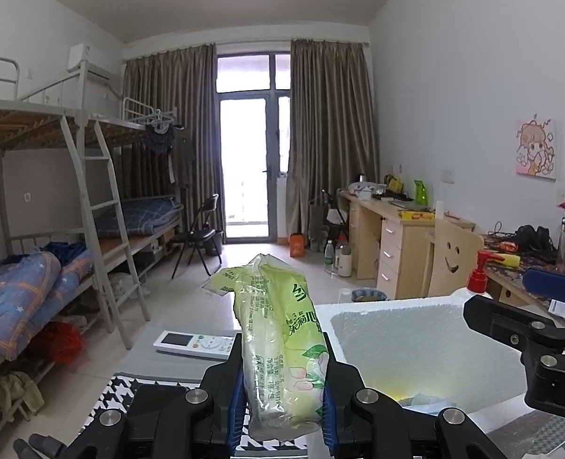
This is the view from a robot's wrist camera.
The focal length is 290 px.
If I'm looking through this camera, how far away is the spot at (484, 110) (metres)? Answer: 1.380 m
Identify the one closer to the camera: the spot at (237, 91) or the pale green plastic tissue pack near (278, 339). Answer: the pale green plastic tissue pack near (278, 339)
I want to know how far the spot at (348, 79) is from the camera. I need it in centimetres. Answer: 331.4 cm
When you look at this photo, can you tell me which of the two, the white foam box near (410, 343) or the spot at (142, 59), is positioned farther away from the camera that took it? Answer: the spot at (142, 59)
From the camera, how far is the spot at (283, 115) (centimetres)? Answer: 356.8 cm
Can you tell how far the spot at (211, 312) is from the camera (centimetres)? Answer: 199.9 cm
